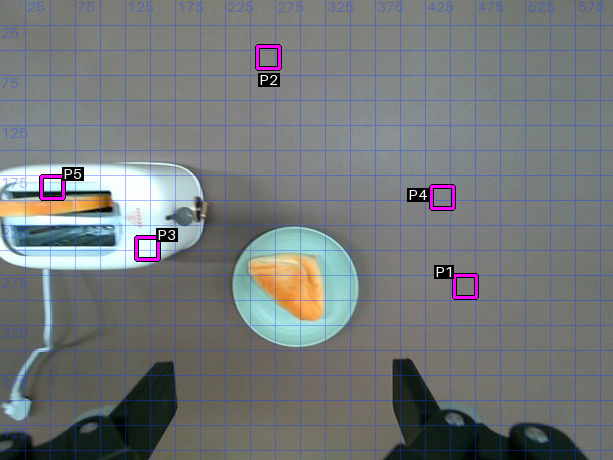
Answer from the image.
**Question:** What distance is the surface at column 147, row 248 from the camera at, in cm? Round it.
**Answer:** 44

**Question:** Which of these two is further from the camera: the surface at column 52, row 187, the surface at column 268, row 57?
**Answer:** surface at column 268, row 57

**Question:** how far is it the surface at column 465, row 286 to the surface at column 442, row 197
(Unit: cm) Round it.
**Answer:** 15

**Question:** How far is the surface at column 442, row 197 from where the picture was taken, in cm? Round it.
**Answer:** 58

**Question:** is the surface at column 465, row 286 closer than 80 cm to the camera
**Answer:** yes

